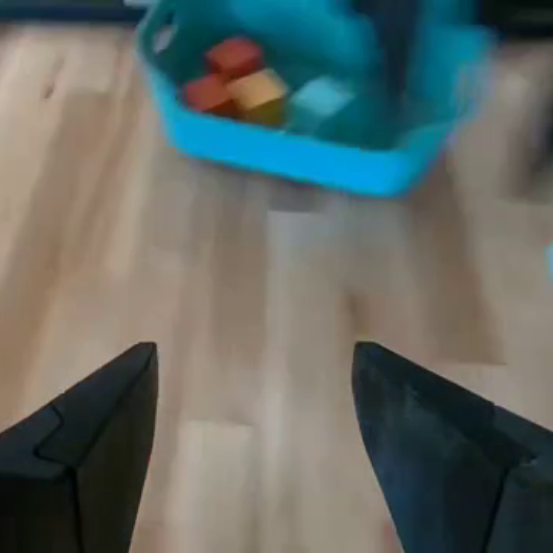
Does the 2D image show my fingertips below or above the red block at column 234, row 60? below
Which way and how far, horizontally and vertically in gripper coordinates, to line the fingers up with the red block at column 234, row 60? right by 0.3 centimetres, up by 8.3 centimetres
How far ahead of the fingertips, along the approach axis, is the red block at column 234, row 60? 30.7 centimetres
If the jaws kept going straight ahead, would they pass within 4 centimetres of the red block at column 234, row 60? no
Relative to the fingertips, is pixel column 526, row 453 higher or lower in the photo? lower
